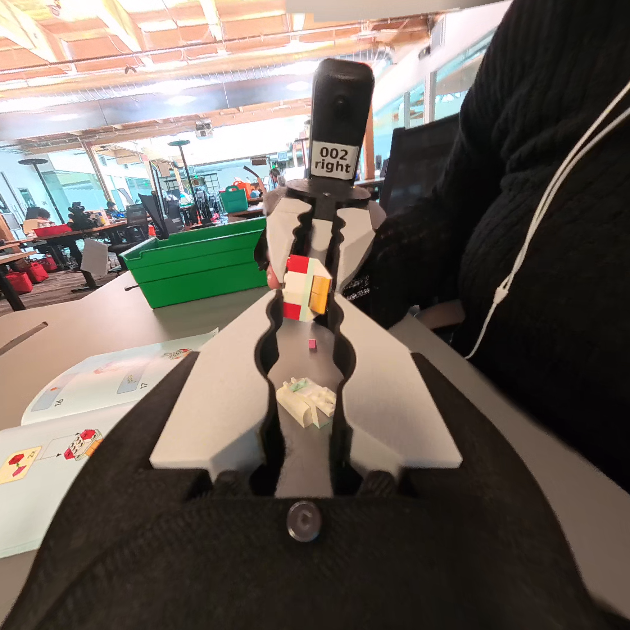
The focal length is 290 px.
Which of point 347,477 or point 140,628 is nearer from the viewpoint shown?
point 140,628

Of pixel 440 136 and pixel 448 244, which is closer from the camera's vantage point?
pixel 448 244

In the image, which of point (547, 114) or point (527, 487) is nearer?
point (527, 487)

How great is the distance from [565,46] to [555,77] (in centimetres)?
1.6

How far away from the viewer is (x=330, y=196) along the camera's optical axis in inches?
9.23

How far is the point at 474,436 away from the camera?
0.226ft

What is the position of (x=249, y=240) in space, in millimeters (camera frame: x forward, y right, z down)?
(494, -113, -126)

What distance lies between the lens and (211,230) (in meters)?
0.66

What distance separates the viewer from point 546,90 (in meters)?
0.21

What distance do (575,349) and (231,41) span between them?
20.401ft

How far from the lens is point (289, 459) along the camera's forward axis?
7.52 inches

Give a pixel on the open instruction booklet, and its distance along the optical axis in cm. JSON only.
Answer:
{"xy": [74, 408], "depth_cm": 26.5}

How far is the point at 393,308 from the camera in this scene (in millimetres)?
345

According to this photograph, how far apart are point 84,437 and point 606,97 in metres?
0.41

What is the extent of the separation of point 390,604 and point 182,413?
0.06 m

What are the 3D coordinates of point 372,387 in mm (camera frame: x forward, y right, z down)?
(82, 16, 21)

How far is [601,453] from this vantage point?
6.32 inches

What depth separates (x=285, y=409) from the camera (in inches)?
9.21
